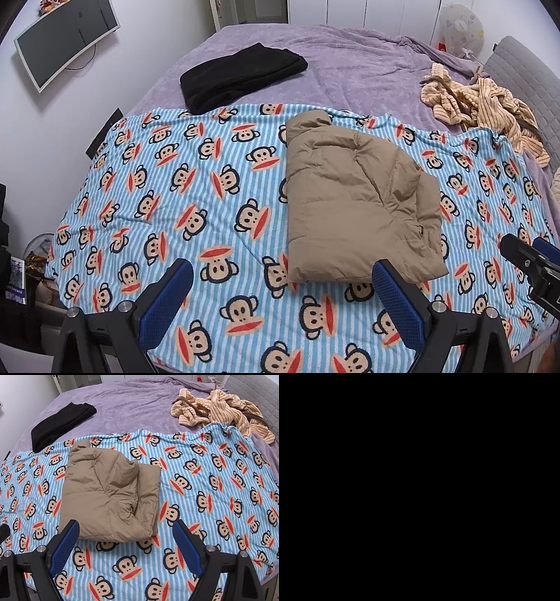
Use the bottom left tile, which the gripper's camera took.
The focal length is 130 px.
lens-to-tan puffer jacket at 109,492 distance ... 0.34 meters
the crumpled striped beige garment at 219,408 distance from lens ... 0.49 meters
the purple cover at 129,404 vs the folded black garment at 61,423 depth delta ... 0.15 meters
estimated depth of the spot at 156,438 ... 0.60 meters
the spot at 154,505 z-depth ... 0.35 meters
